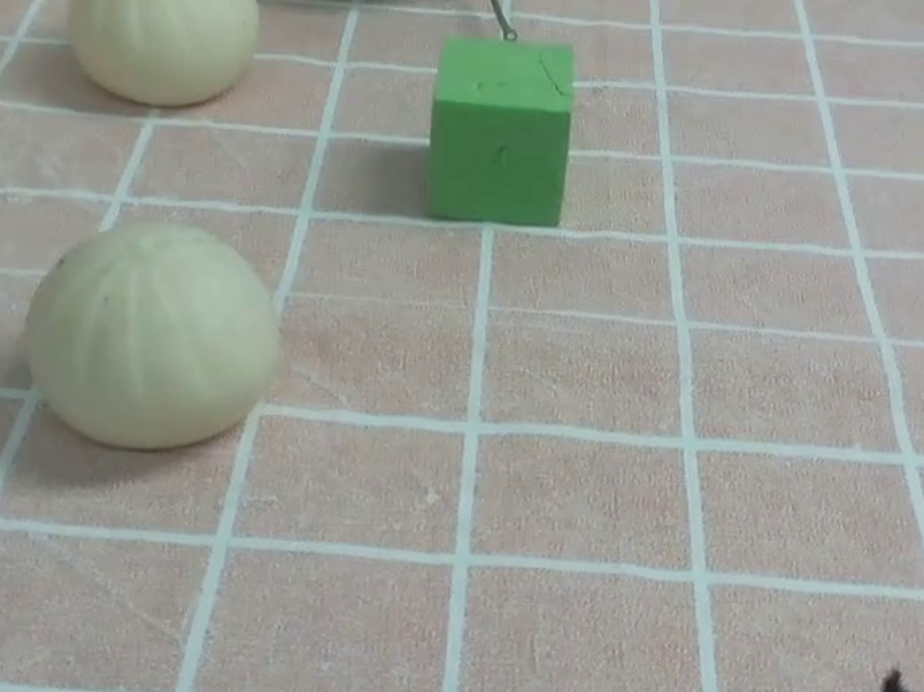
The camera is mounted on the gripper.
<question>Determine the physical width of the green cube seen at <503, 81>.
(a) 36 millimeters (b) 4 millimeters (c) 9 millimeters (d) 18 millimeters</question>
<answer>a</answer>
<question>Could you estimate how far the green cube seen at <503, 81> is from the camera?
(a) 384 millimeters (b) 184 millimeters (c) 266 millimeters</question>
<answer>a</answer>
